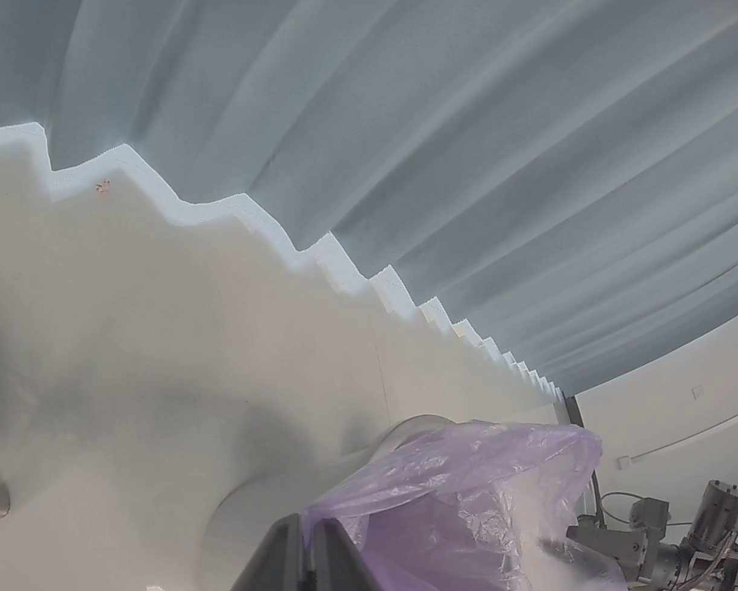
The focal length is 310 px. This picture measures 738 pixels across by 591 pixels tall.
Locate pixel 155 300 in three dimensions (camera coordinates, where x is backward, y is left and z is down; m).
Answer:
(-0.341, 0.267, -0.003)

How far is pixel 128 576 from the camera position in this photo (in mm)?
161

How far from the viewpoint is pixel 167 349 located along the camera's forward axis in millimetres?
322

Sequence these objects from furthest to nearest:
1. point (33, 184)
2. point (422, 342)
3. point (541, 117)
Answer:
point (422, 342) > point (541, 117) > point (33, 184)

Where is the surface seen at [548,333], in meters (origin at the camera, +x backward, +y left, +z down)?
(-1.225, -0.734, 0.129)

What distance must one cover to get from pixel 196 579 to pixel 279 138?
2.010ft

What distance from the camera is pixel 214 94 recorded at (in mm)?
361

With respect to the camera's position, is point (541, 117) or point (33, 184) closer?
point (33, 184)

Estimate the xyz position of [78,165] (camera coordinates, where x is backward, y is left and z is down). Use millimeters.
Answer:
(-341, 419, -225)

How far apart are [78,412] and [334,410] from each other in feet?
1.207

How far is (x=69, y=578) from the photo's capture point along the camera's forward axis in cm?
12.1

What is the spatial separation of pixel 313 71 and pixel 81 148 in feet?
1.174

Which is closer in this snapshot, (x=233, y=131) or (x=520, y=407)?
(x=233, y=131)

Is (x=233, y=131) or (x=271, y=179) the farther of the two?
(x=271, y=179)

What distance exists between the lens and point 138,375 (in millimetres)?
280

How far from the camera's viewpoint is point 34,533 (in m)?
0.121

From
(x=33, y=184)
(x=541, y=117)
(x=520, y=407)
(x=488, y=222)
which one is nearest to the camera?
(x=33, y=184)

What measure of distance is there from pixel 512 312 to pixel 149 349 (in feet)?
3.396

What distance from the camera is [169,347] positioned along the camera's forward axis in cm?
32.5

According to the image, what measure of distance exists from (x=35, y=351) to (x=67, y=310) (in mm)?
61

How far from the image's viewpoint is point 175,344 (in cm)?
33.3

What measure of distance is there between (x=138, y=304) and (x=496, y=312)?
3.246 ft

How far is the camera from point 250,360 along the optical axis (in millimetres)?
407
